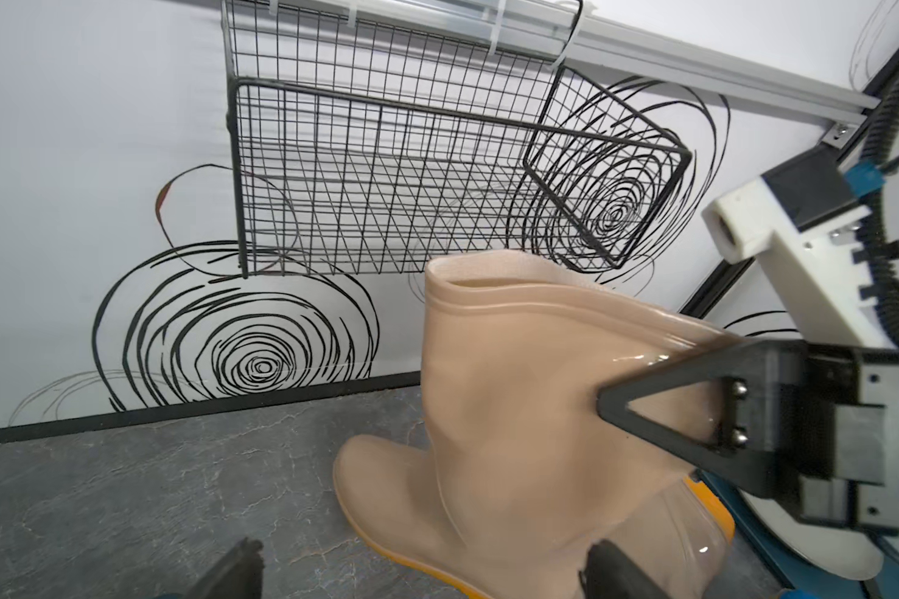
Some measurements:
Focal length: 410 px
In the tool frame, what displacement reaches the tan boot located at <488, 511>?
4.1cm to the right, 13.4cm down, 12.2cm forward
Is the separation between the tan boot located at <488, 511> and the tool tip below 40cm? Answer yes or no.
yes
